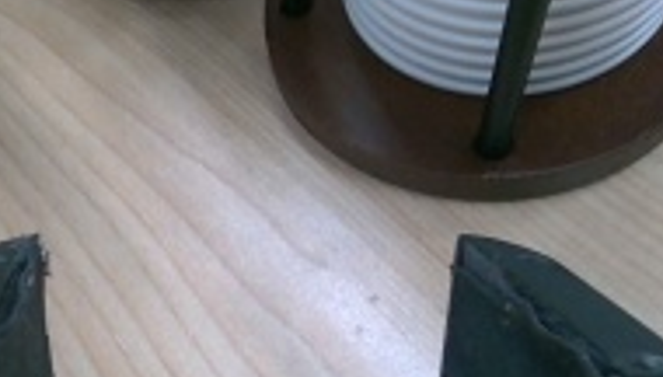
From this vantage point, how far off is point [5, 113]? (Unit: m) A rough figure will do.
It's roughly 0.21 m from the lens.
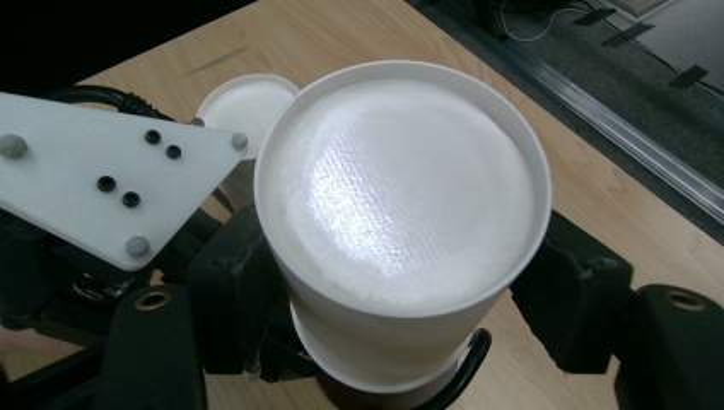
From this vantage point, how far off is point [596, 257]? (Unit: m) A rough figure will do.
It's roughly 0.07 m from the lens.
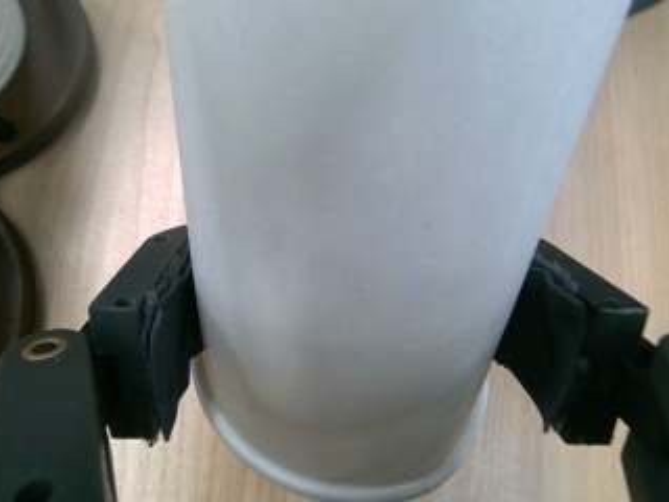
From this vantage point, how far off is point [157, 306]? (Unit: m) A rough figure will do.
It's roughly 0.07 m from the lens.
